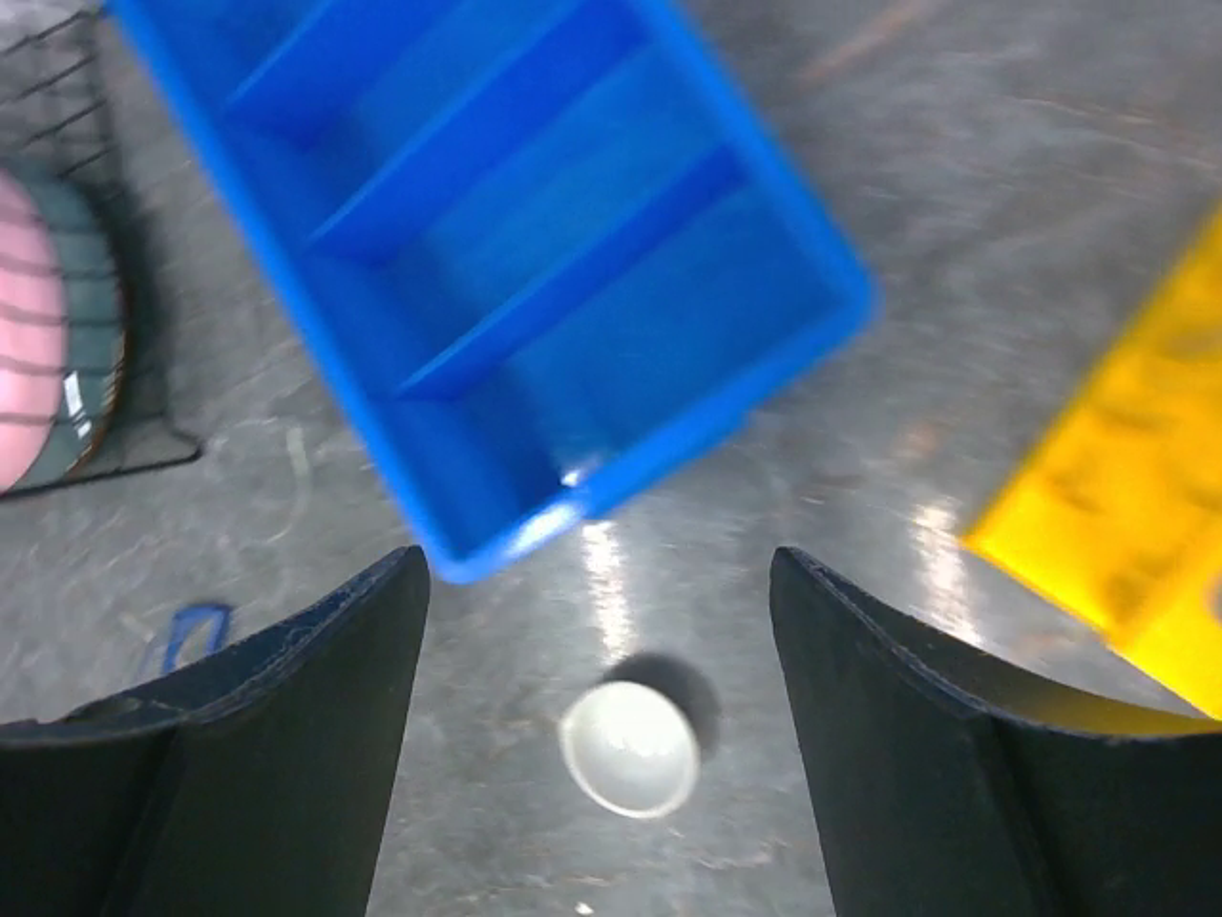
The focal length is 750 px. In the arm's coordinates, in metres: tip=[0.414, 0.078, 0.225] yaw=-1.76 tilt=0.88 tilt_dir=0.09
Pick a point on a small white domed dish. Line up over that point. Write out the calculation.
Small white domed dish: at (631, 746)
Spot straight below the gripper: (745, 491)
Offset right in the picture ≈ -0.055 m
Offset up in the picture ≈ -0.124 m
Picture right, in the arm's axes = (cos(yaw), sin(yaw)) = (cos(-1.76), sin(-1.76)) = (-0.188, -0.982)
Picture up, in the arm's axes = (-sin(yaw), cos(yaw)) = (0.982, -0.188)
Move = offset right × picture right + offset up × picture up = -0.055 × (-0.188, -0.982) + (-0.124) × (0.982, -0.188) = (-0.111, 0.077) m
Target = tip + move = (0.414, 0.078) + (-0.111, 0.077) = (0.303, 0.155) m
Distance to move = √((-0.111)² + 0.077²) = 0.135 m
Lined up already (within 0.02 m)? 0.135 ≥ 0.02, so no
